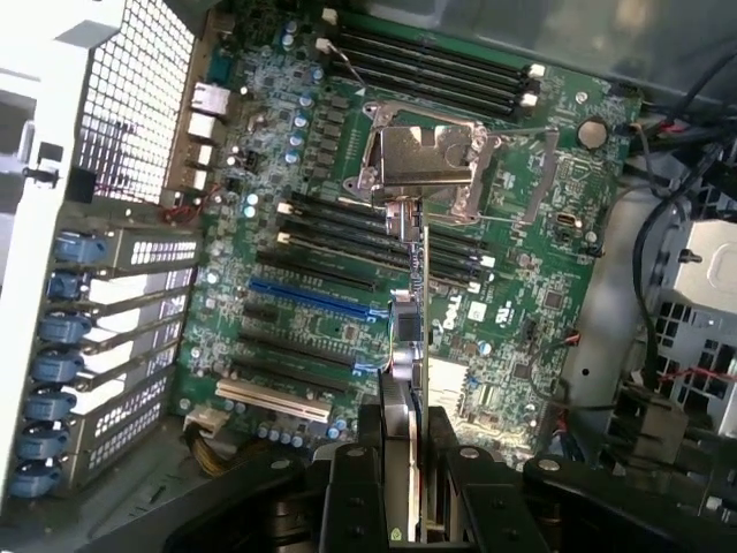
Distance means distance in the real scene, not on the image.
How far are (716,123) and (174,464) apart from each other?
44.7 centimetres

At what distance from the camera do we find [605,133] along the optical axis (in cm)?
31.6

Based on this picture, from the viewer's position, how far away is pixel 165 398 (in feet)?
1.12

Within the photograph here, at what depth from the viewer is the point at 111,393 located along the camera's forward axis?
10.23 inches

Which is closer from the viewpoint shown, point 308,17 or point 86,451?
point 86,451

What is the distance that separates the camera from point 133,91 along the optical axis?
237mm

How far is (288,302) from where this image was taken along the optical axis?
1.111ft

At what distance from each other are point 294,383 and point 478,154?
0.21 meters

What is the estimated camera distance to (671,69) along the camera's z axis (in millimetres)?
288

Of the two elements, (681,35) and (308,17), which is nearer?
(681,35)

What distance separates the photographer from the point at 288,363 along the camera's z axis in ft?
1.13

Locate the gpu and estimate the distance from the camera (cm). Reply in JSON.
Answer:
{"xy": [413, 335], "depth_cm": 14.7}

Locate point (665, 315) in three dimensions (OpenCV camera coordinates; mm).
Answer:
(217, 24, 327)

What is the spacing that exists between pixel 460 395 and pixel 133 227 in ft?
0.80

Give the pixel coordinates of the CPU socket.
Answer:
(420, 161)

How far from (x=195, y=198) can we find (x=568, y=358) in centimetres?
30.4

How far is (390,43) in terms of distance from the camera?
318mm

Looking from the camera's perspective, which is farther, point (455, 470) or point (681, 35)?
point (681, 35)

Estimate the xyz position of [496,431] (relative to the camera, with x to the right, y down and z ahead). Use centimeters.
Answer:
(9.8, 11.3, 34.2)
